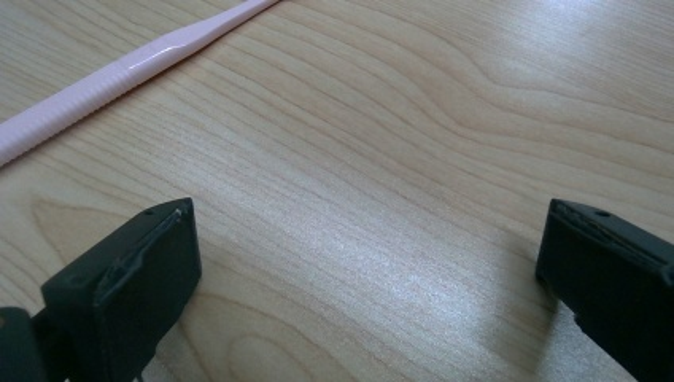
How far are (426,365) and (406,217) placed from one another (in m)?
0.040

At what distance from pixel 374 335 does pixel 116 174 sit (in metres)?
0.095

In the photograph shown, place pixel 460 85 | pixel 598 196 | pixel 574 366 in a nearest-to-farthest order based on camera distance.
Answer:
pixel 574 366 < pixel 598 196 < pixel 460 85

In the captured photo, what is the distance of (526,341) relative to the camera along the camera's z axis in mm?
90

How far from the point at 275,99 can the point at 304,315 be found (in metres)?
0.076

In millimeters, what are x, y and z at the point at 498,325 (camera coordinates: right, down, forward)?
(43, 36, 91)

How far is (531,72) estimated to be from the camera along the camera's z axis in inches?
5.15

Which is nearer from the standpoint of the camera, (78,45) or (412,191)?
(412,191)

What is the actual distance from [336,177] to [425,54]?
0.065 metres

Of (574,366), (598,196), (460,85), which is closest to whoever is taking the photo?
(574,366)

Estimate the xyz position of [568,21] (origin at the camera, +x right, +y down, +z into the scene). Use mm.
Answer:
(97, -71, 143)

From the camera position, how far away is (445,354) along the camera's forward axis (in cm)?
8.8

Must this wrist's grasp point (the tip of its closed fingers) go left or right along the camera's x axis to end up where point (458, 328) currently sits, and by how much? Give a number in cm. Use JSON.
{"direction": "right", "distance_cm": 2.4}

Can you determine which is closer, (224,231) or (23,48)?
(224,231)

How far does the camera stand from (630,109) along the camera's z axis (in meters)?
0.123

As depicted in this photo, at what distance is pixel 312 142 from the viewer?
0.385ft

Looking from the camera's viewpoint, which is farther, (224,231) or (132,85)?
(132,85)

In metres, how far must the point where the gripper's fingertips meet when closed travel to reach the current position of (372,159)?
0.017

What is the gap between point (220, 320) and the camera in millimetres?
92

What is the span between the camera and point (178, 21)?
145 millimetres

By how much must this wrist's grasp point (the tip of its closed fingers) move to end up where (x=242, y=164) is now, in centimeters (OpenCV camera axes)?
(-4.0, -1.5, 0.1)

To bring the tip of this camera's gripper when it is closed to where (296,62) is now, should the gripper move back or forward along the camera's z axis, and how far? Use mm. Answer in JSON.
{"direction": "forward", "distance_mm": 21}

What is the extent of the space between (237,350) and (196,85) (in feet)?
0.309

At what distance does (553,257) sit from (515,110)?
0.064 m

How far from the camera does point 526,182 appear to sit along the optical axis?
4.33 inches

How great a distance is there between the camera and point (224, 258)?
0.100 metres

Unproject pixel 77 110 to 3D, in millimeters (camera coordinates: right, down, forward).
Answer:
(-90, -28, 119)
